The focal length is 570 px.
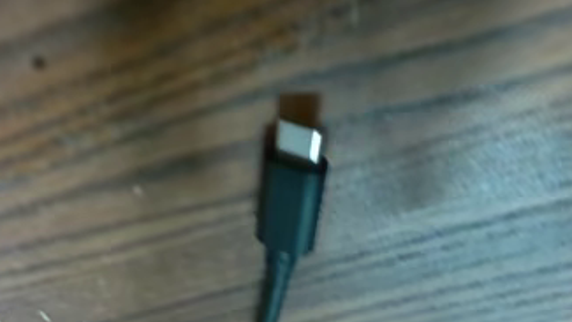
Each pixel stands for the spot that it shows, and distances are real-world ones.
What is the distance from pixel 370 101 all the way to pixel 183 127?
0.04 meters

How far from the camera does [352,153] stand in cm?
10.7

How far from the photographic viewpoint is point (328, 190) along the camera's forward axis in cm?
11.2

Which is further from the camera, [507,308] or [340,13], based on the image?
[507,308]

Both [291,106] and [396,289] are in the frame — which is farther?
[396,289]

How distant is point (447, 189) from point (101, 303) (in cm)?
8.3

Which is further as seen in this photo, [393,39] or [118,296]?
[118,296]

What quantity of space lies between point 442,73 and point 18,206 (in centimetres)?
8.9

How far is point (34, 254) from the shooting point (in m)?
0.13

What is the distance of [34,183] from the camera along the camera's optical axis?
0.12m

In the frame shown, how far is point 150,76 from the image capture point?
0.338 ft

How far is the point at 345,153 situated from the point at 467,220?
0.03m

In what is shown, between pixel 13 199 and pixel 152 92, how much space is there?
4.1 centimetres

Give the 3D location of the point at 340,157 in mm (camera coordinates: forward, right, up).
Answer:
(108, 11, 1)

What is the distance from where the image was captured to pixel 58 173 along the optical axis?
0.12 metres

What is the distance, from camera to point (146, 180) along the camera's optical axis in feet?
0.38

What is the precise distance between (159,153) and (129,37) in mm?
23

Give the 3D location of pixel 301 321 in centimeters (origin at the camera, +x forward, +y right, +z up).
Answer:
(13.2, 0.4, -3.7)

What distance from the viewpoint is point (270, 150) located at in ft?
0.35

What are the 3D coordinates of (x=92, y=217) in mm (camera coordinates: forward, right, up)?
(122, -40, -12)

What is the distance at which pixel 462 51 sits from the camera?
0.09 m
